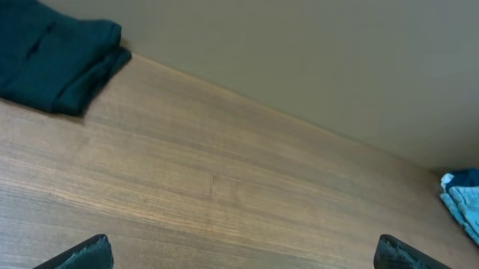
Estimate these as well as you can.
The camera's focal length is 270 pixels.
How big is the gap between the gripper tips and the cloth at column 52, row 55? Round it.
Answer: about 43 cm
